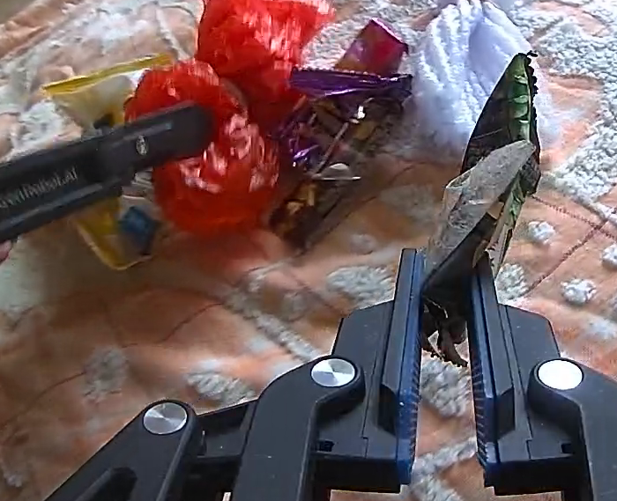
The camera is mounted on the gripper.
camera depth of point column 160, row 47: 0.373 m
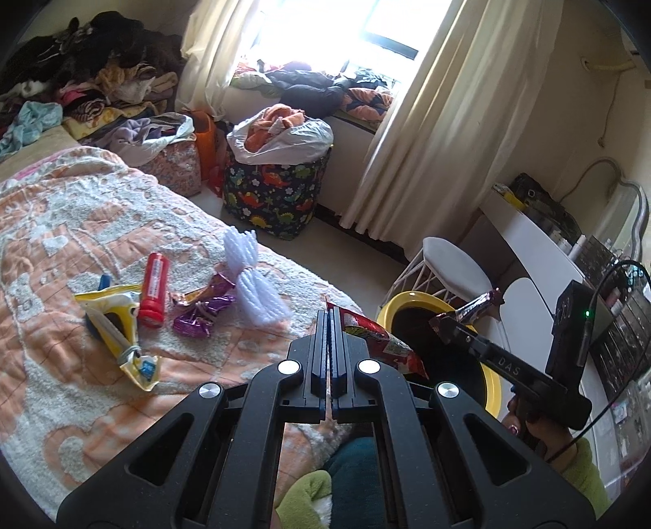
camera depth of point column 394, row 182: 1.249 m
